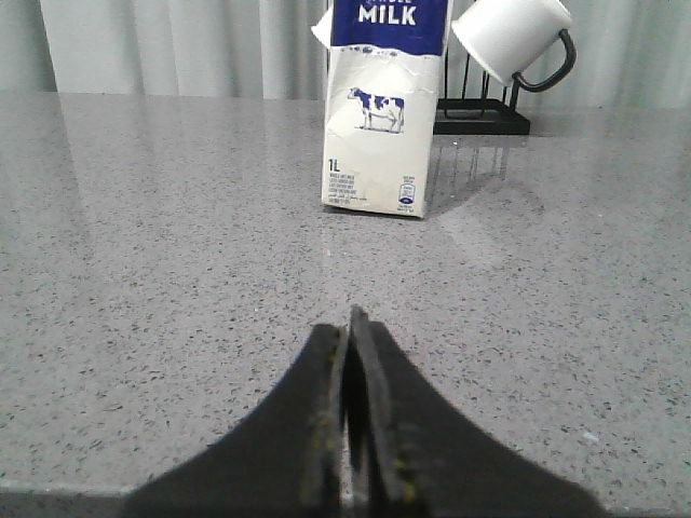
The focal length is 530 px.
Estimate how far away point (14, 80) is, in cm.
75.7
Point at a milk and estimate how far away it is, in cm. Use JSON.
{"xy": [387, 42], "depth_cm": 32.8}
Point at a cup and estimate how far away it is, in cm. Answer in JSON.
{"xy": [504, 35], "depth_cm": 52.2}
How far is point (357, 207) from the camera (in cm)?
37.5
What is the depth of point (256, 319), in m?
0.261
